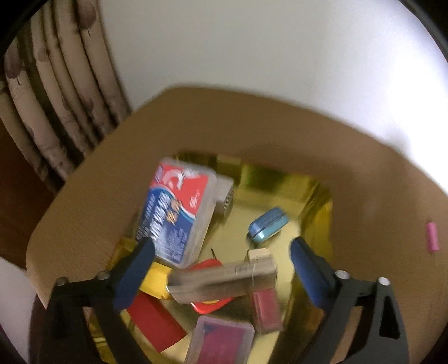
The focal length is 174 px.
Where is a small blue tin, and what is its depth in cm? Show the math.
Position in the image: (268, 226)
Edges: (259, 216), (273, 235)
Size in the image = √((273 − 259)² + (235 − 216)²) = 24 px
True size ≈ 2.4 cm
Distance from the camera = focal length × true size ÷ size in the image = 174 × 2.4 ÷ 24 = 17.4 cm
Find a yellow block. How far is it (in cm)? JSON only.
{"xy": [157, 280], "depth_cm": 13.0}
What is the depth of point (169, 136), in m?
0.295
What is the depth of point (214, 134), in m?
0.289
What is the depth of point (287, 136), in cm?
28.2
